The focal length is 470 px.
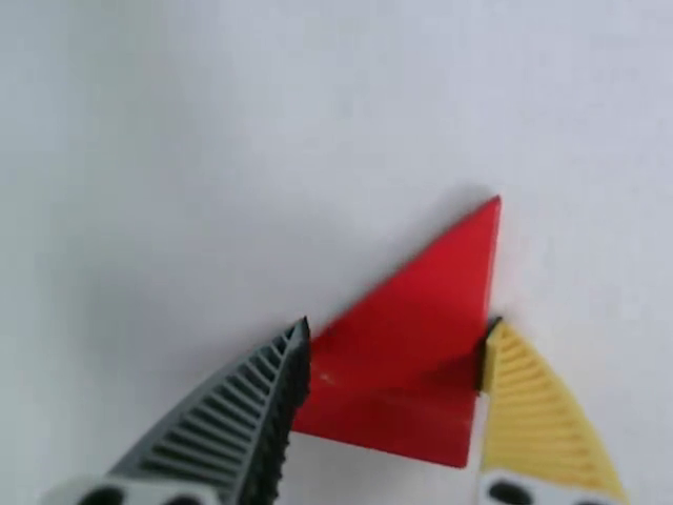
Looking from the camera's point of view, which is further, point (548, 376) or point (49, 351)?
point (49, 351)

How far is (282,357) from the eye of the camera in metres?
0.11

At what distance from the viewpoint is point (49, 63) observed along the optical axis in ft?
0.47

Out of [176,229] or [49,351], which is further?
[49,351]

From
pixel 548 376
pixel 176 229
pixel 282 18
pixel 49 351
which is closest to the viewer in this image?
pixel 548 376

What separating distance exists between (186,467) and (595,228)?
0.10 m

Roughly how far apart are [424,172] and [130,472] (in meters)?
0.09

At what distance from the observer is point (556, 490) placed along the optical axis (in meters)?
0.08

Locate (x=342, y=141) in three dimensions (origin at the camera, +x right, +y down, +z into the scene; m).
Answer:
(0.002, -0.029, 0.124)

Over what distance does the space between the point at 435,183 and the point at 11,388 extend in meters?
0.17

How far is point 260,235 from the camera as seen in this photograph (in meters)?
0.14

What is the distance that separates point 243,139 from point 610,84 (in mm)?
90

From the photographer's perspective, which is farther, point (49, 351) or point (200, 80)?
point (49, 351)

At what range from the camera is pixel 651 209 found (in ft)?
0.35

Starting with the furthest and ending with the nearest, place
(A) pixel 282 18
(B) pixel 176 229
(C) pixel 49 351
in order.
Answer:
(C) pixel 49 351, (B) pixel 176 229, (A) pixel 282 18

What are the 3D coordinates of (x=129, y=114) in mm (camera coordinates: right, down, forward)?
(-60, -41, 139)

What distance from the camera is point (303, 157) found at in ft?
0.42

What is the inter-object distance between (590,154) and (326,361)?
0.270 ft

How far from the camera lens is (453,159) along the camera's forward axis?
11.7cm

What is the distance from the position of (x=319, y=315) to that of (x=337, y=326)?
10 millimetres

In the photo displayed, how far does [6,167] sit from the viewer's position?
6.12 inches

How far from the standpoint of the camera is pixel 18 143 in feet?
0.50

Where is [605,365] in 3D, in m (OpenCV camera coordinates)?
(0.066, 0.027, 0.117)
